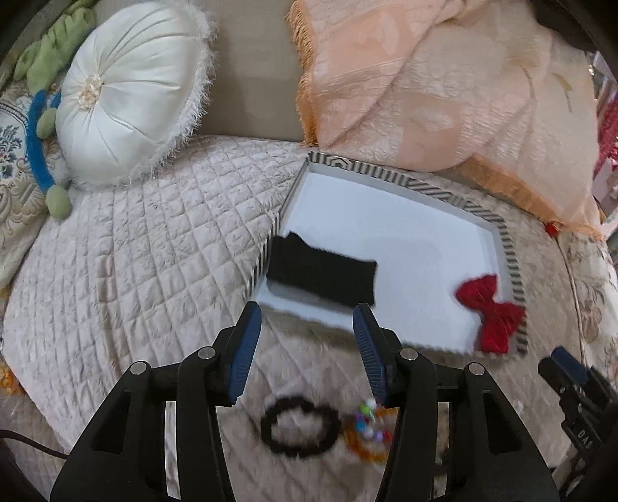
Of the two, the quilted cover located at 128,263 and the black scrunchie located at 299,427, the farther is the quilted cover.
The camera sees point 289,416 at a depth of 0.172 m.
From the lens, point 194,440 is about 0.040 m away.
Looking at point 203,415 and point 331,238, the camera sits closer to point 203,415.
In terms of distance to the camera, between point 147,237 and point 446,379 the larger belongs to point 147,237.
Measured in 3D, the distance from the quilted cover located at 128,263 to point 194,440 is 0.284 m.
The estimated depth of point 224,270 from the camera is 0.250 m.
